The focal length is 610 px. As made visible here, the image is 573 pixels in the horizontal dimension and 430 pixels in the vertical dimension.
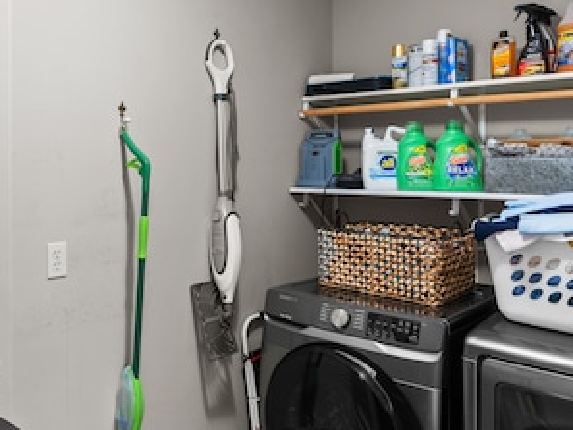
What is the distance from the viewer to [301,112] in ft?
9.82

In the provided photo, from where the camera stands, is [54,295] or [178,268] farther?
[178,268]

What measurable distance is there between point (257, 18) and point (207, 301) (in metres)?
1.26

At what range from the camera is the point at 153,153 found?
227cm

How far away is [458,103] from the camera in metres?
2.64

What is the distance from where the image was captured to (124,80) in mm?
2128

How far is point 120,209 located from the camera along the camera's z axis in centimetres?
216

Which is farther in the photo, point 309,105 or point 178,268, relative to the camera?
point 309,105

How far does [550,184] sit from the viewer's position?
7.60 ft

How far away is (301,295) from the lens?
7.86ft

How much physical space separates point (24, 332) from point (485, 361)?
55.4 inches

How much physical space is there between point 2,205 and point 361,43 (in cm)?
211

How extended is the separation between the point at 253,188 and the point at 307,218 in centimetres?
45

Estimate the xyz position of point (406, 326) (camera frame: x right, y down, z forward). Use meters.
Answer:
(0.37, 0.35, 2.15)

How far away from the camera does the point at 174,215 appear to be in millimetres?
2380

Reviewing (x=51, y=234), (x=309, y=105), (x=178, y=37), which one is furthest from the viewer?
(x=309, y=105)

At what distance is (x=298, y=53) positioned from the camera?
9.69ft

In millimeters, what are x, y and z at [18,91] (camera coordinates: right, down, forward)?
(-847, -387, 1791)

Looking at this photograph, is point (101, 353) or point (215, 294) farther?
point (215, 294)

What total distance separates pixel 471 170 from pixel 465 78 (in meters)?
0.46

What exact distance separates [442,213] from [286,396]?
108cm

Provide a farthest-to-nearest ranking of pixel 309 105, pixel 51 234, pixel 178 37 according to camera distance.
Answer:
pixel 309 105
pixel 178 37
pixel 51 234

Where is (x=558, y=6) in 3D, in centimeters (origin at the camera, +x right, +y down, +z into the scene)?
(106, -84, 260)
